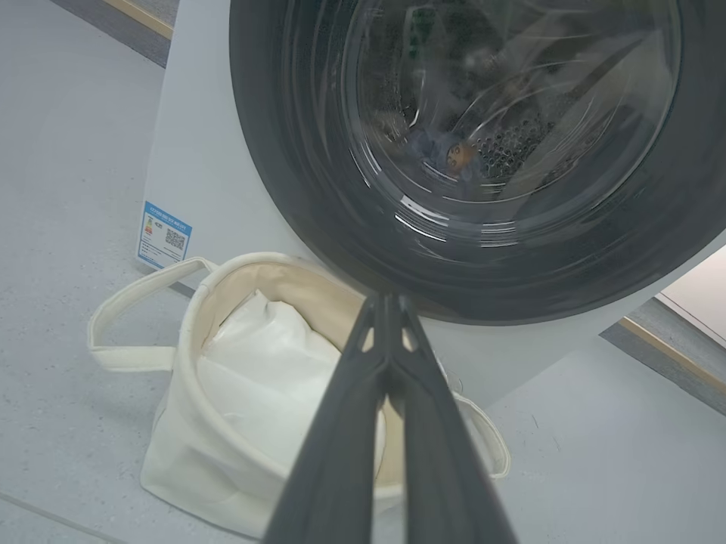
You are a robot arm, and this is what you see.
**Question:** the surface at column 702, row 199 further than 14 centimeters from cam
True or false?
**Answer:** true

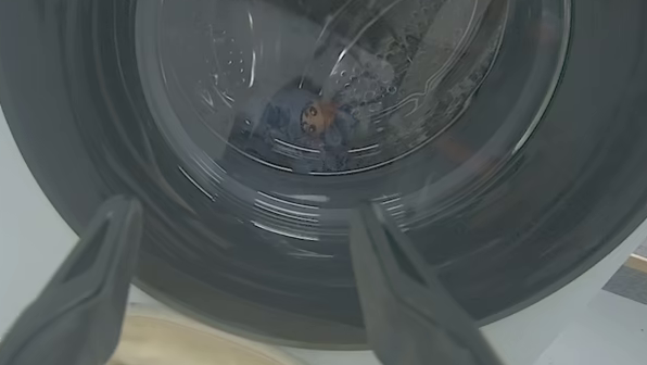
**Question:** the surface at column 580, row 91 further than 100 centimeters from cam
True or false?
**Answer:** false

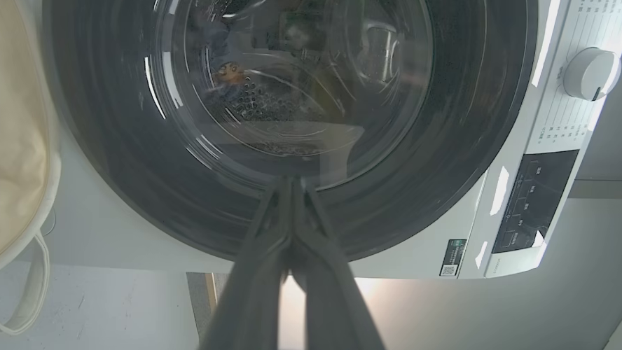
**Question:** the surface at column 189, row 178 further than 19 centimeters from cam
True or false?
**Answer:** true

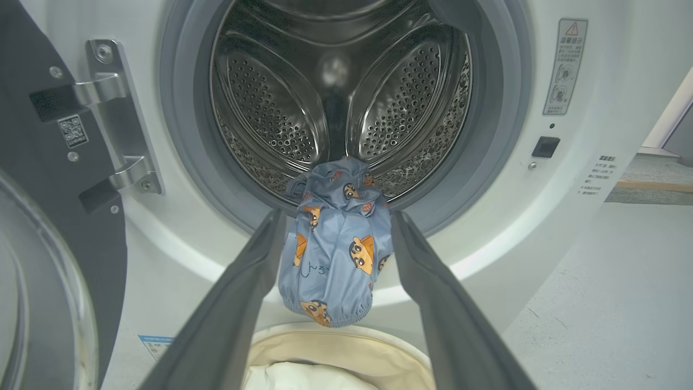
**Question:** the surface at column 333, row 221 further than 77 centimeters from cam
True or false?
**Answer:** false

